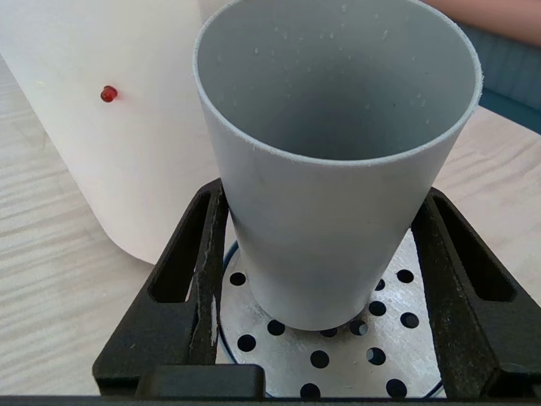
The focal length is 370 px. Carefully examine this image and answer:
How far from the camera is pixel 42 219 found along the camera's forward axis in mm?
330

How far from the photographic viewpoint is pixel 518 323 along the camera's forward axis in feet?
0.245

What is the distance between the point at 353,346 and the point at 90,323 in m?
0.175

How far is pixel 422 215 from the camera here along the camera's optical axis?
115 mm

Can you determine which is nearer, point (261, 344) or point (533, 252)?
point (261, 344)

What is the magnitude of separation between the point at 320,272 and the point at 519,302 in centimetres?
5.3

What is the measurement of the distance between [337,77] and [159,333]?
0.100 meters

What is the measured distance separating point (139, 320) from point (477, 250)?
88 mm

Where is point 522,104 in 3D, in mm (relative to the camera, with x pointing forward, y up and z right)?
(1008, 278, 712)

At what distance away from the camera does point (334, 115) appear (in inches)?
5.53

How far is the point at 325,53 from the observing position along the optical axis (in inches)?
4.82

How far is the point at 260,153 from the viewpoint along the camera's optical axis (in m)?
0.077

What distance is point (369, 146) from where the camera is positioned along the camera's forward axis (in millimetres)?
142

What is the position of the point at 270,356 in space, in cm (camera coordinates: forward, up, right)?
(18.1, -7.6, 0.0)

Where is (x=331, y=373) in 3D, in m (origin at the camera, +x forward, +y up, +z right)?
(0.171, -0.081, 0.029)

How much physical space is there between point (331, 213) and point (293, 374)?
4.65 inches

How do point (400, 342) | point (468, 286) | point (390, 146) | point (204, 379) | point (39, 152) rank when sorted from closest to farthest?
point (204, 379)
point (468, 286)
point (390, 146)
point (400, 342)
point (39, 152)

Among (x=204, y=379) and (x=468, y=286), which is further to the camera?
(x=468, y=286)

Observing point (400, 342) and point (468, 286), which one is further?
point (400, 342)

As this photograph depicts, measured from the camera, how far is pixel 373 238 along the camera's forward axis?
0.099 m

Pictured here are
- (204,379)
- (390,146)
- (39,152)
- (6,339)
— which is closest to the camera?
(204,379)

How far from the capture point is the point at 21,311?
259 mm
